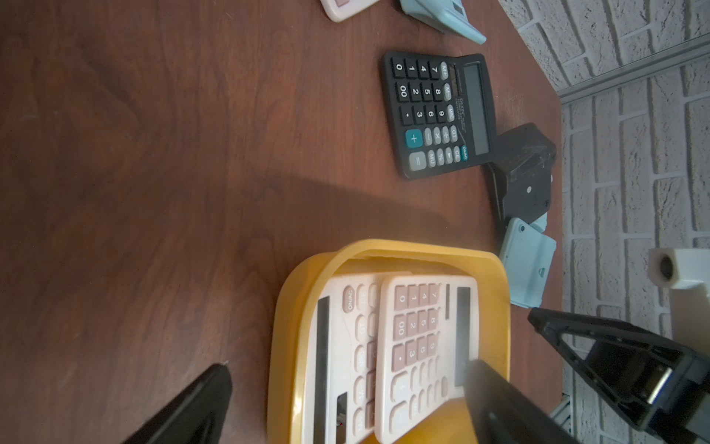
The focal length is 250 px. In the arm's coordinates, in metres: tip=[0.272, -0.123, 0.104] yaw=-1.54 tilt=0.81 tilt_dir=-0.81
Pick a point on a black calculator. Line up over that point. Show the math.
Black calculator: at (437, 90)
Where the gripper would land: (305, 340)
Error right in the picture ~ 0.176 m
Error up in the picture ~ 0.196 m
Picture right, in the arm's axes = (cos(yaw), sin(yaw)) = (cos(-1.54), sin(-1.54)) = (0.031, -1.000)
Picture up, in the arm's axes = (-sin(yaw), cos(yaw)) = (1.000, 0.031)
Move = error right * picture right + error up * picture up = 0.176 * (0.031, -1.000) + 0.196 * (1.000, 0.031) = (0.201, -0.170) m
New position = tip + move = (0.272, -0.123) + (0.201, -0.170) = (0.473, -0.293) m
Length of the move = sqrt(0.201**2 + (-0.170)**2) = 0.263 m
Lined up before the move (within 0.02 m)? 0.263 >= 0.02, so no
